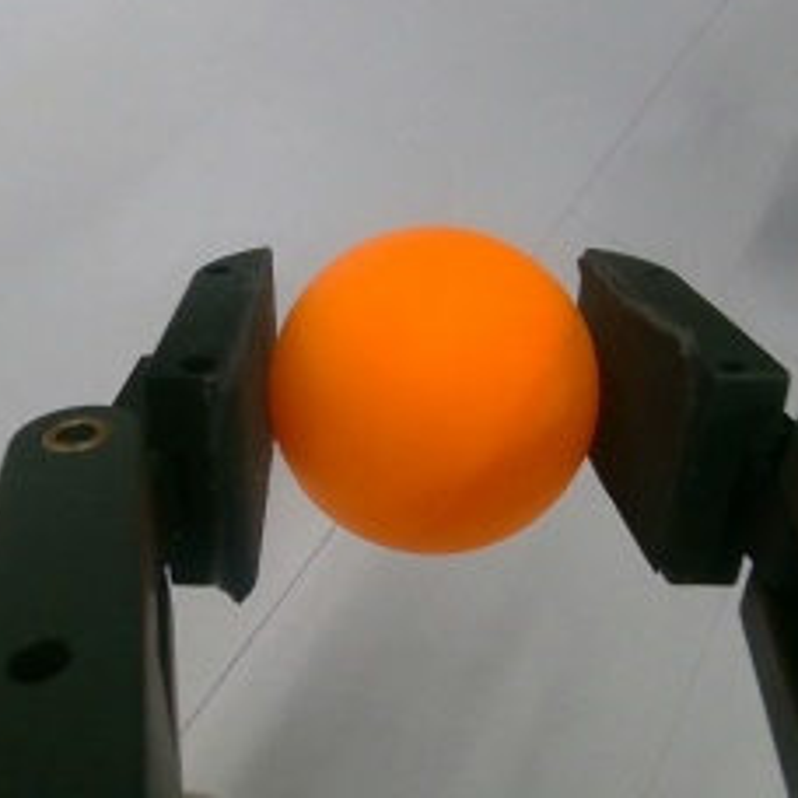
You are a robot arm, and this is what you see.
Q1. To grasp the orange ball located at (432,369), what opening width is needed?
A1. Around 1.6 inches.

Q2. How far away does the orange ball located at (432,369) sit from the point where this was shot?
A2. Around 3.4 inches.

